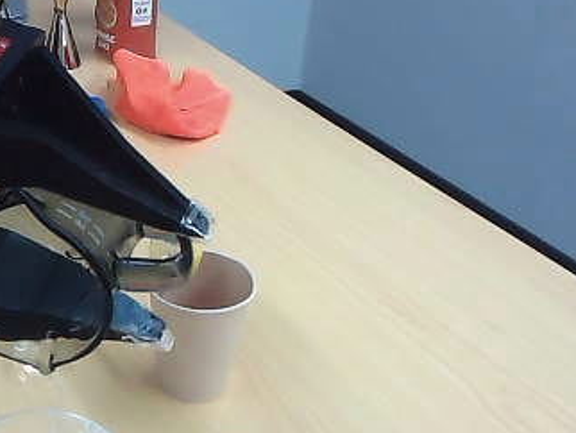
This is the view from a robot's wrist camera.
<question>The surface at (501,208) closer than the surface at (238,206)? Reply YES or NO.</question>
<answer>NO</answer>
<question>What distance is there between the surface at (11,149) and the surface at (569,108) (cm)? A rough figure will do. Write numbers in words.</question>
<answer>Two hundred one centimetres</answer>
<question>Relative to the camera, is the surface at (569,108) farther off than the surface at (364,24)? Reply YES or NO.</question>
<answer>NO</answer>
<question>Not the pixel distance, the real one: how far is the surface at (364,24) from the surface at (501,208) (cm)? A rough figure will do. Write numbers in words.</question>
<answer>Seventy-three centimetres</answer>
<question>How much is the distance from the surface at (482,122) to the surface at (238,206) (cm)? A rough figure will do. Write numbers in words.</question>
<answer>One hundred sixty-three centimetres</answer>
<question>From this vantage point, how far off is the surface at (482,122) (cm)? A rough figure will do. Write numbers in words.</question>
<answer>Two hundred thirty-three centimetres</answer>
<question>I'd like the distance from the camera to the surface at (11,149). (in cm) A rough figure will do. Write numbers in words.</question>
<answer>Twenty-three centimetres</answer>
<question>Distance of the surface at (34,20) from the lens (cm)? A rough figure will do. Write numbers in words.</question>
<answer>One hundred thirteen centimetres</answer>
